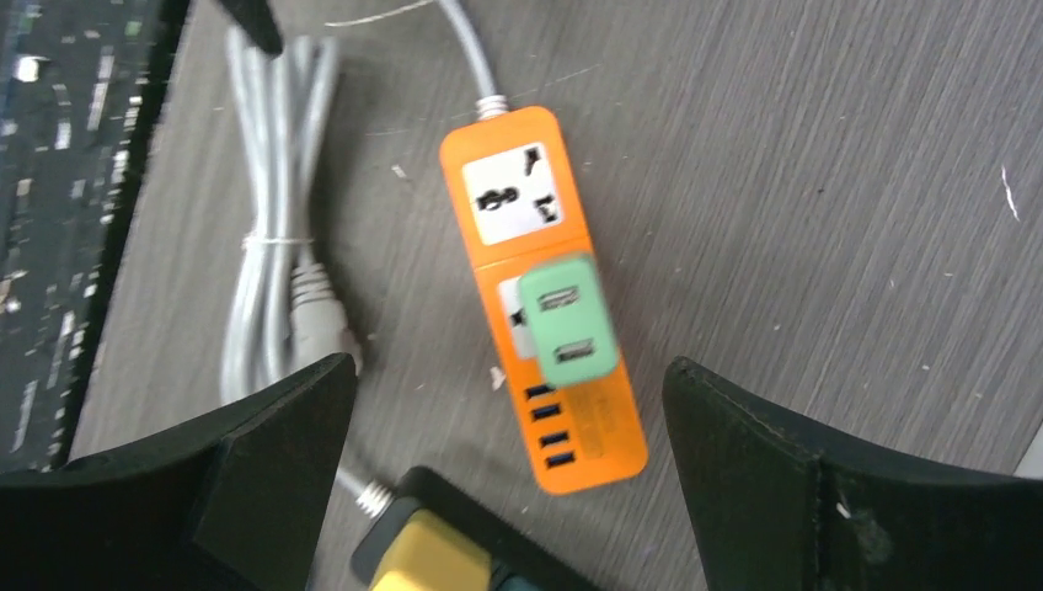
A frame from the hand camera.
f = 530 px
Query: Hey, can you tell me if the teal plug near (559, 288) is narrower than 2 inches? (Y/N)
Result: Y
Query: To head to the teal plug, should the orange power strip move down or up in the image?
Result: down
